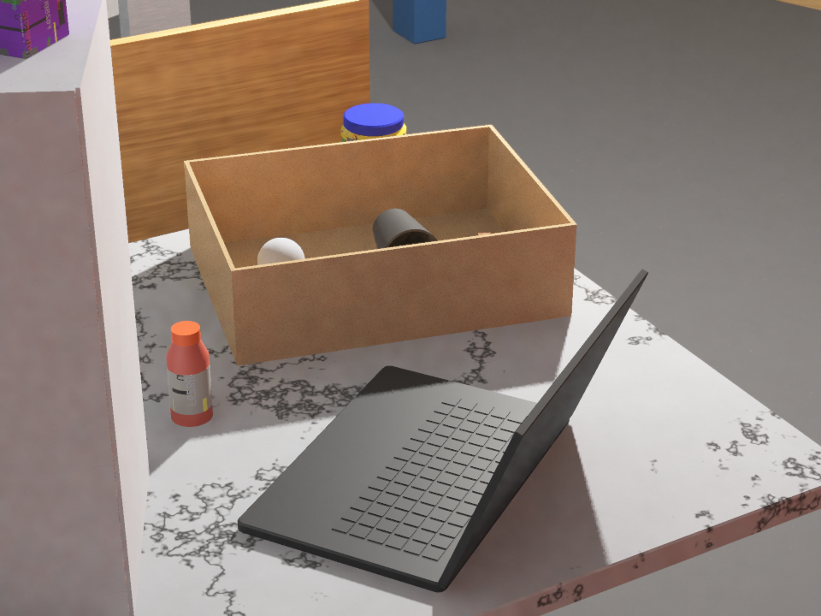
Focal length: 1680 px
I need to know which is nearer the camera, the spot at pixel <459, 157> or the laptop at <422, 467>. The laptop at <422, 467>
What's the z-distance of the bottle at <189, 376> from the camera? ~1.74 metres
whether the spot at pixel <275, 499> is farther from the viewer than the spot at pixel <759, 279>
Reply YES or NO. NO
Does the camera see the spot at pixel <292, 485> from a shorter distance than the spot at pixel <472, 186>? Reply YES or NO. YES
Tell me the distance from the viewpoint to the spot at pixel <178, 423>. ~1.77 metres
